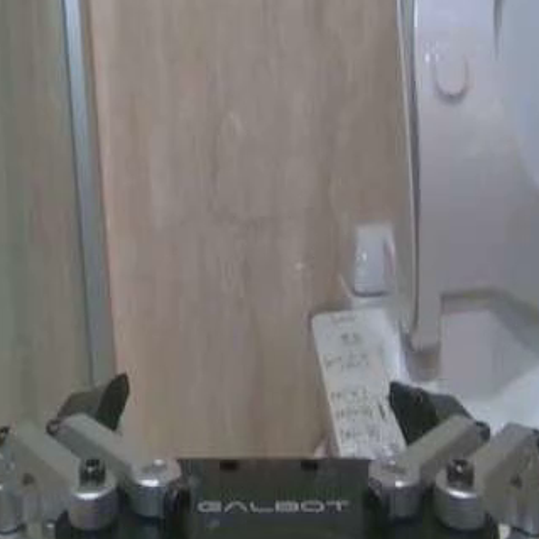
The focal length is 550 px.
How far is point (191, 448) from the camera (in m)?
0.873
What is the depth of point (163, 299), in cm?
87.7
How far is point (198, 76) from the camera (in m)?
0.864
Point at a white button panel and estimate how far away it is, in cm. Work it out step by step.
Position in the image: (353, 391)
Opposite edges: (324, 389), (389, 378)
Apparent size = sqrt((389 - 324)^2 + (389 - 378)^2) = 66 px
True size ≈ 6.3 cm
Distance = focal length * true size / apparent size = 550 * 6.3 / 66 = 52.5 cm
